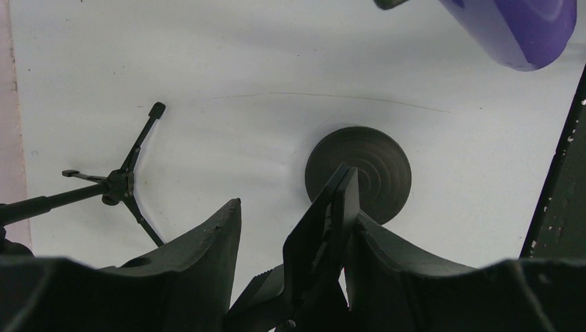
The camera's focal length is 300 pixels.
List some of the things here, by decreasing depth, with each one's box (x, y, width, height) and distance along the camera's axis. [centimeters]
- black tripod: [0, 102, 166, 145]; 38.6 cm
- black round disc: [305, 127, 106, 98]; 30.5 cm
- purple plastic object: [440, 0, 137, 71]; 10.5 cm

